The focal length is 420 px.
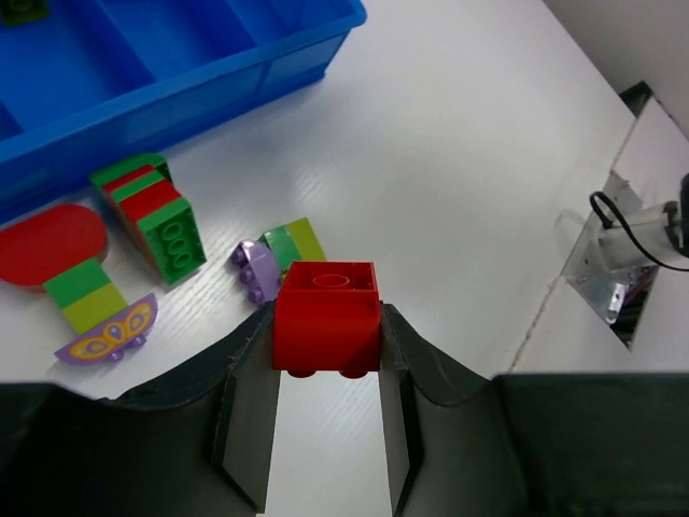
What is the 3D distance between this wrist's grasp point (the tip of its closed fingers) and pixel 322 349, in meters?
0.028

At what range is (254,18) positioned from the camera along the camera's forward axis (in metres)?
0.384

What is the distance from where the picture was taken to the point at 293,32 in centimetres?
39.5

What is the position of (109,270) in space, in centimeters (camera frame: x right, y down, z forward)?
(-16.6, 0.8, 29.0)

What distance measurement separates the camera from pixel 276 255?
0.313 metres

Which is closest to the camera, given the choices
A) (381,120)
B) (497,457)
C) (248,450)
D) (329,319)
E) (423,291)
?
(497,457)

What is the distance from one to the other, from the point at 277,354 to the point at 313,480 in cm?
23.7

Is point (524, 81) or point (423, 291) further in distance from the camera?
point (524, 81)

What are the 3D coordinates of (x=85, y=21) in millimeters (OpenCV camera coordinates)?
(-196, -178, 312)

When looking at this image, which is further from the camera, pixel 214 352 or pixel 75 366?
pixel 75 366

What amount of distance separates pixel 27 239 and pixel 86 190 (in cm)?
5.9

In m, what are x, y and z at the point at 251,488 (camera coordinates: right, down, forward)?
(-0.022, 0.052, 0.096)

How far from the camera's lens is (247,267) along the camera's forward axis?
12.13 inches

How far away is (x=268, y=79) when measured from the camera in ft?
1.096

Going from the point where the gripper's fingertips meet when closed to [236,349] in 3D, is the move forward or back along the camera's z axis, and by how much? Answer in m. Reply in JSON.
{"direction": "back", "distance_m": 0.050}

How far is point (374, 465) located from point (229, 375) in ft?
0.965

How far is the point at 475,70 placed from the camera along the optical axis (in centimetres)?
50.0

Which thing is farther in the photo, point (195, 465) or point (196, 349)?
point (196, 349)

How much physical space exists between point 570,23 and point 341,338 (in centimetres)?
73.8

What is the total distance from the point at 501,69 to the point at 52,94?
474mm

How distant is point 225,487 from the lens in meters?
0.078

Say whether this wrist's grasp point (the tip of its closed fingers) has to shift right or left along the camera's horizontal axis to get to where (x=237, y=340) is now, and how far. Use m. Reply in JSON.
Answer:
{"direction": "left", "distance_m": 0.021}

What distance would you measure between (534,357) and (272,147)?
12.98 inches

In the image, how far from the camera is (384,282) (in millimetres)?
381

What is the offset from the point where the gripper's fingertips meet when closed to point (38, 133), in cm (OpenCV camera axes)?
(-15.5, -8.4, 6.8)

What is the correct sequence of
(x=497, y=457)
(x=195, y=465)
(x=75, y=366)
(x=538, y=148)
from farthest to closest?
(x=538, y=148) > (x=75, y=366) > (x=195, y=465) > (x=497, y=457)

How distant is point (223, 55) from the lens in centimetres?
35.1
